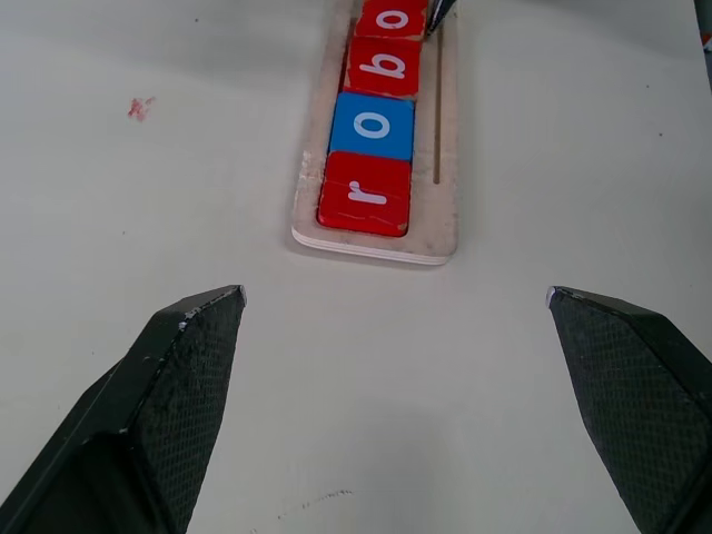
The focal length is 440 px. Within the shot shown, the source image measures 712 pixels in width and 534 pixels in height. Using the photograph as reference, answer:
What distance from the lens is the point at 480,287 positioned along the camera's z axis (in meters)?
0.155

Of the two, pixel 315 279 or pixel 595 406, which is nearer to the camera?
pixel 595 406

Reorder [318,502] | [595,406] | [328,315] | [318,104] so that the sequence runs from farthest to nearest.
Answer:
[318,104], [328,315], [318,502], [595,406]

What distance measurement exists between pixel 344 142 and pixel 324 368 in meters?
0.085

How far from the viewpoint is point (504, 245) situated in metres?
0.162

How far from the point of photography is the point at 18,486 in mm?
53

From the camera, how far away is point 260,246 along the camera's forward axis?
0.154 meters

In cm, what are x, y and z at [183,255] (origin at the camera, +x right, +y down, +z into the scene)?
(-5.9, -0.5, 15.0)

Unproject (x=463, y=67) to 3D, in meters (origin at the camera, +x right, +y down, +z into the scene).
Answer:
(0.049, -0.091, 0.198)

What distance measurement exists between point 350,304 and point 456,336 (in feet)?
0.121

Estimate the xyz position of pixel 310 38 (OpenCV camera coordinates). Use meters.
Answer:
(-0.021, -0.106, 0.201)

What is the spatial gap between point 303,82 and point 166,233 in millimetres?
88

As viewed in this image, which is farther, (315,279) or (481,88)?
(481,88)

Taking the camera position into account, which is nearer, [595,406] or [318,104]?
[595,406]

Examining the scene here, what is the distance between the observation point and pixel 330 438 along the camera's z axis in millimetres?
129

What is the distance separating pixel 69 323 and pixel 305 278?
0.075m

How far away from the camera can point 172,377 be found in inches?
2.59

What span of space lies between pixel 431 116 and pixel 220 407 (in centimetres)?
14.3

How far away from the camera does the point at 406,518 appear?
0.121m

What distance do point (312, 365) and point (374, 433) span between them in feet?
0.091

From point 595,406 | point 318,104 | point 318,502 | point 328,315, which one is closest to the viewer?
point 595,406

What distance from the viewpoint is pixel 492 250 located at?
0.527 ft

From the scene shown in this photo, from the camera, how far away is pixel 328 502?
0.398 feet
